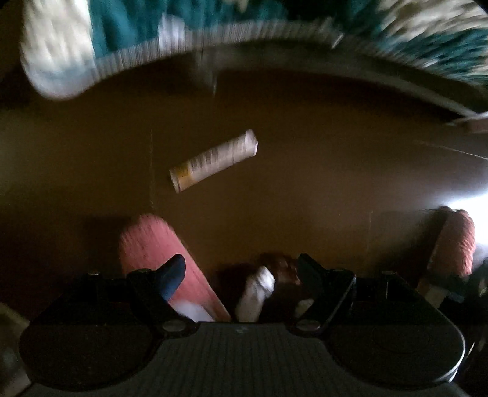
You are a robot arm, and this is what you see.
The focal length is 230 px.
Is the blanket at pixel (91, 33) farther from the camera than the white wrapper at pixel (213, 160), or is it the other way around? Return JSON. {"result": "white wrapper"}
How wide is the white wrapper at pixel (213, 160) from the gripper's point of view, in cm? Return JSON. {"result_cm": 4.0}
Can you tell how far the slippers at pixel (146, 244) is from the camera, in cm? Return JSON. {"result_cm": 32.3}
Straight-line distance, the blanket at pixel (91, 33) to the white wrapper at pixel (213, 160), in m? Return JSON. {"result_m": 0.267}
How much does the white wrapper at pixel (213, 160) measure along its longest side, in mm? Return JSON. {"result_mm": 153}
